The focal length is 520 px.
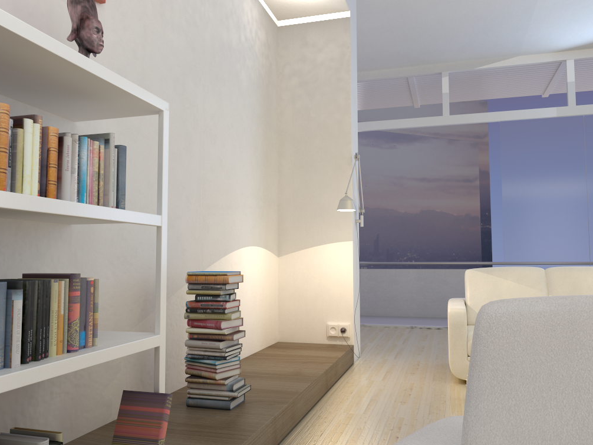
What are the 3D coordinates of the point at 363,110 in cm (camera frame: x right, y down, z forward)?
(165, -276, 1289)

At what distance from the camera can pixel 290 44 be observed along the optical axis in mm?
5021

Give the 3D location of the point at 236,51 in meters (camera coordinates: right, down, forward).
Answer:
(-0.47, -1.32, 4.03)

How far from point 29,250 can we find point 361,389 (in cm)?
250

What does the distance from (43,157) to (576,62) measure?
282 inches

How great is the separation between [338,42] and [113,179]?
355 centimetres

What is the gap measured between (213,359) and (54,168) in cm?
145

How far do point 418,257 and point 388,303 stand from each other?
4788mm

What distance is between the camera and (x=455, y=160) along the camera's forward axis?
528 inches

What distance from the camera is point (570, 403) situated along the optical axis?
786mm

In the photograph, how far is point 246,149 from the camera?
420 cm

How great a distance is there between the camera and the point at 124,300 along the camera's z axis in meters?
2.58

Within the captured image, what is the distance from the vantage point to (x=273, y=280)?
15.6 ft

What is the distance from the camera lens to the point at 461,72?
285 inches

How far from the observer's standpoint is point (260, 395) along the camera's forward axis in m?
2.93

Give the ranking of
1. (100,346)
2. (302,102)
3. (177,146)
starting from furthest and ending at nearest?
(302,102) → (177,146) → (100,346)

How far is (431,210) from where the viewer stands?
13.0 m

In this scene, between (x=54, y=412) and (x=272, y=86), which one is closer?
(x=54, y=412)

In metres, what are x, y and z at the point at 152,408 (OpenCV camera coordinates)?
(-0.54, 0.70, 1.95)

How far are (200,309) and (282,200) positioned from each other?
2338 mm

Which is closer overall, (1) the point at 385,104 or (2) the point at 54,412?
(2) the point at 54,412

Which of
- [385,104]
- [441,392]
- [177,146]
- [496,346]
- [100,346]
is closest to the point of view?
[496,346]

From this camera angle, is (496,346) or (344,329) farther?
(344,329)
